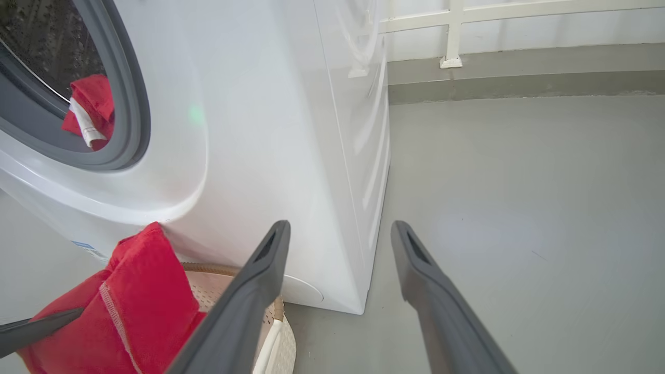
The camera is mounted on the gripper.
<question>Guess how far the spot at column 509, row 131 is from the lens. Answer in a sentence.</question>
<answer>In this image, the depth of the spot at column 509, row 131 is roughly 67.7 cm.</answer>
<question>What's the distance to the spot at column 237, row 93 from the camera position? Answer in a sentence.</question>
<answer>From the lens, the spot at column 237, row 93 is about 16.2 cm away.</answer>
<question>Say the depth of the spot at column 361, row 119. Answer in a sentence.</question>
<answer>Looking through the camera, the spot at column 361, row 119 is about 30.9 cm away.</answer>
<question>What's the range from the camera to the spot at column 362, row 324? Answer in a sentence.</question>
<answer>From where the picture was taken, the spot at column 362, row 324 is about 40.6 cm away.</answer>
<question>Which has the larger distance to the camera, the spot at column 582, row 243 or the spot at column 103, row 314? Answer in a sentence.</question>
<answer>In this photo, of the spot at column 582, row 243 and the spot at column 103, row 314, the more distant one is the spot at column 582, row 243.</answer>
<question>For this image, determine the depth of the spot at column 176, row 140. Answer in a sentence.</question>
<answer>The z-distance from the camera to the spot at column 176, row 140 is 23.1 cm.</answer>
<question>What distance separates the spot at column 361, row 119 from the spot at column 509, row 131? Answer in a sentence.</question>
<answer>The spot at column 361, row 119 and the spot at column 509, row 131 sit about 58.7 cm from each other.</answer>
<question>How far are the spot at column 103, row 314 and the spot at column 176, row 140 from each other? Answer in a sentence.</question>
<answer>The spot at column 103, row 314 and the spot at column 176, row 140 are 18.1 cm apart.</answer>
